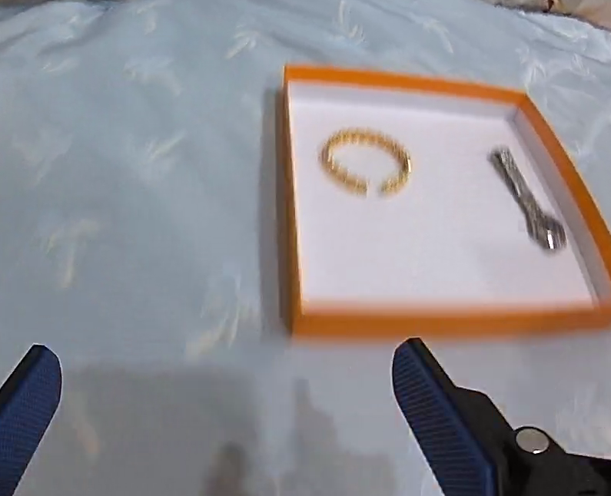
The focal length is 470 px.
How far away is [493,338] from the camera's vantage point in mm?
236

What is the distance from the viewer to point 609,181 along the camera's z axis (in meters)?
0.35

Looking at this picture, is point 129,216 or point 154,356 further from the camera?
point 129,216

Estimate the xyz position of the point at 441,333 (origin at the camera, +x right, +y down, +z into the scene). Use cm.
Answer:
(6.8, 4.2, 22.6)

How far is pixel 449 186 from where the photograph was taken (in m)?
0.31

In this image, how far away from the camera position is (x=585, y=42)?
1.505 feet

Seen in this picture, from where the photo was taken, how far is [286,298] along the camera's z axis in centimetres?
23.7

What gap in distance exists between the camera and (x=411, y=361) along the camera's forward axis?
0.11 meters

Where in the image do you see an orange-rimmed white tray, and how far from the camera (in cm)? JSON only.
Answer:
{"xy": [457, 319], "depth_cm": 21.7}

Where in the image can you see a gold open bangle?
[366,163]

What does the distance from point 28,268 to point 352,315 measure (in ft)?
0.55

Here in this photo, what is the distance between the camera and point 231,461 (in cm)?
17.9

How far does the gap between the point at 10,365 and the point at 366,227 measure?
20.6 cm

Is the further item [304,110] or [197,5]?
[197,5]

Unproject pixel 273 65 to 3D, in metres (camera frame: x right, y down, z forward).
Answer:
(-0.022, -0.145, 0.356)

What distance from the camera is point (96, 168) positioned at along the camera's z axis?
0.27 meters

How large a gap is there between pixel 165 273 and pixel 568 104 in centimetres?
38.3

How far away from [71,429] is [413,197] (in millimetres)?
235

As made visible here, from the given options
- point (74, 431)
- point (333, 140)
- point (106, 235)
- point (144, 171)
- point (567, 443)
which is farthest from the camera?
point (333, 140)
